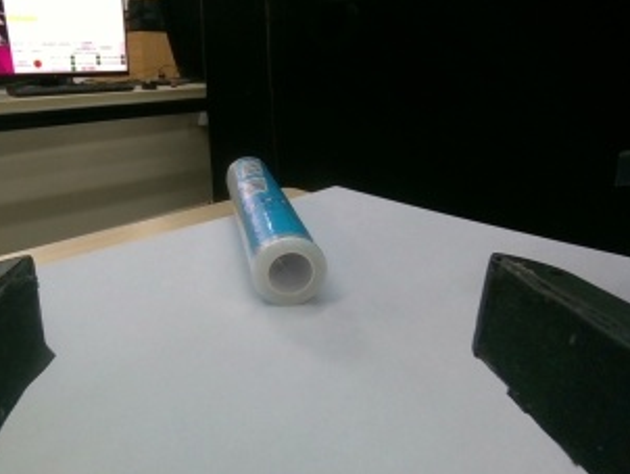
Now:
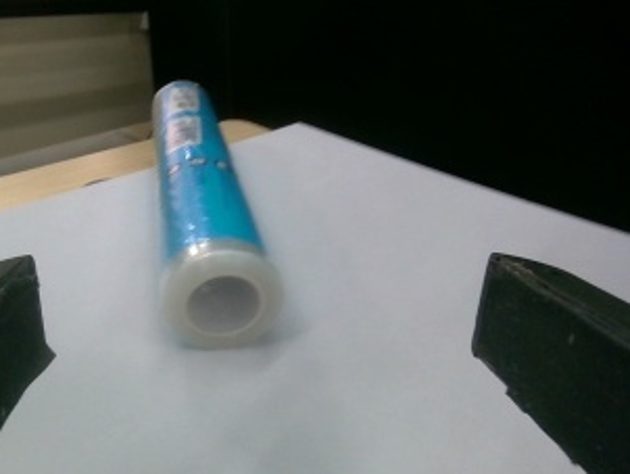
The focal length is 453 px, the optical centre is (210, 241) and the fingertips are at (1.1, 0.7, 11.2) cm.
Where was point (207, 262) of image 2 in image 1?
[278, 245]
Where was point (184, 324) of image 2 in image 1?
[267, 286]
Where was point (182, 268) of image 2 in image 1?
[263, 251]
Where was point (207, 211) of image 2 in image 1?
[276, 222]
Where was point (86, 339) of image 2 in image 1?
[202, 301]
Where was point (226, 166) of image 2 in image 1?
[286, 202]
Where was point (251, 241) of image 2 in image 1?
[305, 235]
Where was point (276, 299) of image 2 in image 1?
[322, 269]
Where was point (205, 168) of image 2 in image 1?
[273, 202]
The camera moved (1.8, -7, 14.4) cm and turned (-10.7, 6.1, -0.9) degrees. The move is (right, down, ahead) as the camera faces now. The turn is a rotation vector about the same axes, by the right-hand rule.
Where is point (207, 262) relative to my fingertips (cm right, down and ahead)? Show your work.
In image 1: (278, 245)
Lens distortion: small
With the camera's turn undone = (278, 245) rotated by (10.7, -6.1, 0.9) degrees = (230, 161)
Parallax in y = 161 - 262 = -101 px
Pixels from centre = 161 - 241 = -80 px
Depth = (focal length × move down - pixels from centre × move ahead) / parallax = (453 × (-7) - (-80) × 14.4) / (-101) = (-3171 - (-1152)) / (-101) = -2019 / (-101) = 20.0 cm
Right of the camera = (x - centre x) × depth / focal length = (207 - 210) × 20.0 / 453 = -0.1 cm
Down from the camera = (y - centre y) × depth / focal length = (262 - 241) × 20.0 / 453 = 0.9 cm
From the fingertips = (right, down, depth) - fingertips = (-0.1, 0.9, 20.0) - (1.1, 0.7, 11.2) = (-1.2, 0.2, 8.8) cm
Between the fingers? no
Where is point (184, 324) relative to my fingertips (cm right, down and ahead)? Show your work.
In image 1: (267, 286)
Lens distortion: small
With the camera's turn undone = (267, 286) rotated by (10.7, -6.1, 0.9) degrees = (218, 202)
Parallax in y = 202 - 324 = -122 px
Pixels from centre = 202 - 241 = -39 px
Depth = (focal length × move down - pixels from centre × move ahead) / parallax = (453 × (-7) - (-39) × 14.4) / (-122) = (-3171 - (-561.6)) / (-122) = -2609.4 / (-122) = 21.4 cm
Right of the camera = (x - centre x) × depth / focal length = (184 - 210) × 21.4 / 453 = -1.2 cm
Down from the camera = (y - centre y) × depth / focal length = (324 - 241) × 21.4 / 453 = 3.9 cm
From the fingertips = (right, down, depth) - fingertips = (-1.2, 3.9, 21.4) - (1.1, 0.7, 11.2) = (-2.3, 3.2, 10.2) cm
Between the fingers? no
